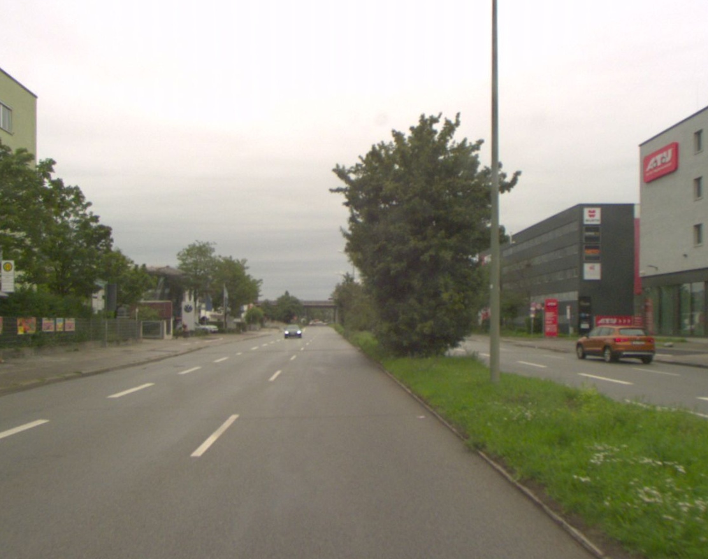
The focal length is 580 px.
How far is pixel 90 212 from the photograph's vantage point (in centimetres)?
3263

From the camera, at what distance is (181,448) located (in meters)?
7.64

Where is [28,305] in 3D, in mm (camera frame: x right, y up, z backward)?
(-14093, -1141, -24155)

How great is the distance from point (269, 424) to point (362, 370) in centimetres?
987

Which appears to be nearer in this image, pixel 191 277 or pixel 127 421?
pixel 127 421

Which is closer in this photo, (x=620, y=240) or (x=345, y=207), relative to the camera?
(x=345, y=207)

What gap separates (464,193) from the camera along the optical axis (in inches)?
764

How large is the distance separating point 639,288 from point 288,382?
4825 cm

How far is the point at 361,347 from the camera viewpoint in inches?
1269

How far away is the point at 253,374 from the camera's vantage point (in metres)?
18.1

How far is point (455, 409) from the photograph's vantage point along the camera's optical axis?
29.5ft

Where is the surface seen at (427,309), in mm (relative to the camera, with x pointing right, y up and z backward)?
(2233, -1000, -18383)

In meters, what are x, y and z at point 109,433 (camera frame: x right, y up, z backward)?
(-3.88, -2.43, -8.73)

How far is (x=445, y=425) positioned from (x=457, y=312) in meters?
10.2

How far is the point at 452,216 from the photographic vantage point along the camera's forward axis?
19.3 metres

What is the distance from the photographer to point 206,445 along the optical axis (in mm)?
7780

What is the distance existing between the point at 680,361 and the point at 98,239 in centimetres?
2839

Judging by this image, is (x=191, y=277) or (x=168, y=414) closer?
(x=168, y=414)

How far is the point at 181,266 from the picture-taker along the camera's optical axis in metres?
66.5

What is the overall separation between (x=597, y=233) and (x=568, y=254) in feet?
12.1

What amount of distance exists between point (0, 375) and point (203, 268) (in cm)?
4986

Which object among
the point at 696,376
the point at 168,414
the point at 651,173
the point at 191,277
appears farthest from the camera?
the point at 191,277

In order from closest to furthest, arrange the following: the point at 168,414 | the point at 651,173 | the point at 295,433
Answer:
the point at 295,433 → the point at 168,414 → the point at 651,173
